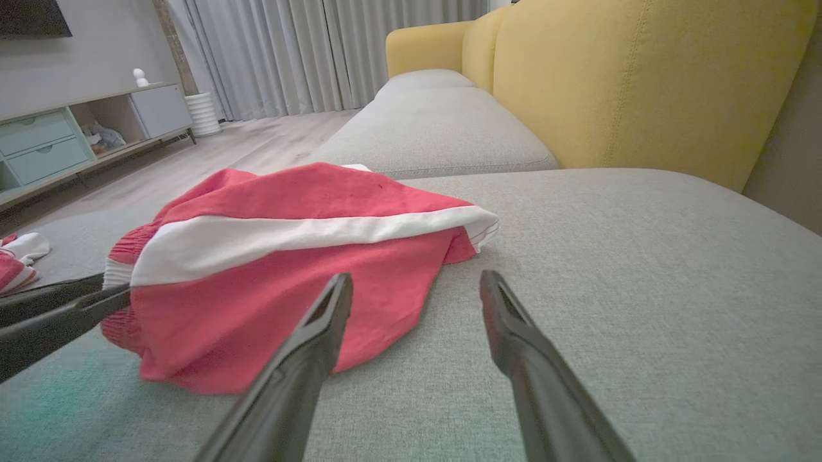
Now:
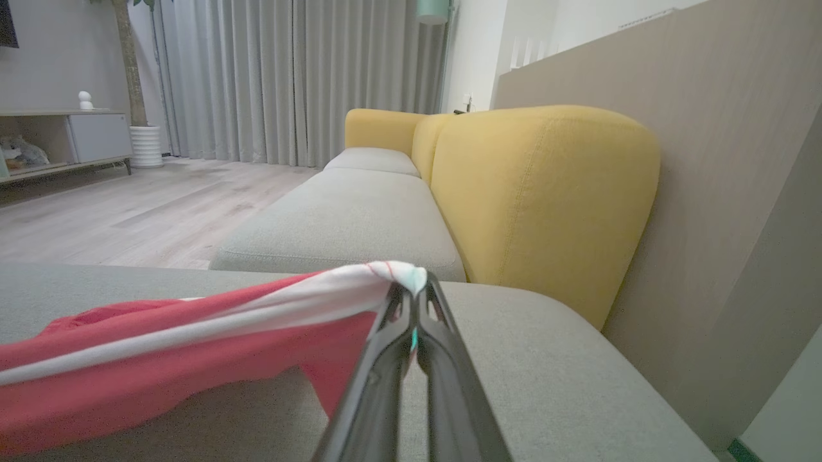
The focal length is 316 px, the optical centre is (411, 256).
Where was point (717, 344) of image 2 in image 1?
out of view
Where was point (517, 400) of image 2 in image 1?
[692, 259]
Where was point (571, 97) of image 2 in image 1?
out of view
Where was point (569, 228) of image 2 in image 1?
[699, 87]
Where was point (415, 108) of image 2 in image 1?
[459, 19]
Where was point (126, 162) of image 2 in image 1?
[189, 132]
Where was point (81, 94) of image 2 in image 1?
[135, 71]
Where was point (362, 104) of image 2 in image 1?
[400, 27]
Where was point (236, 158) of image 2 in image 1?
[284, 112]
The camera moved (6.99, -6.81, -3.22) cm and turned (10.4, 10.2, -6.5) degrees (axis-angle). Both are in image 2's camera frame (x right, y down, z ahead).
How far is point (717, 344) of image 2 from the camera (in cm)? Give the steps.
Same point in image 1: out of view, so can't triangulate
Estimated depth: about 53.6 cm
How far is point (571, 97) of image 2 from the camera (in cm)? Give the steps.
Same point in image 1: out of view, so can't triangulate
Estimated depth: about 99.1 cm
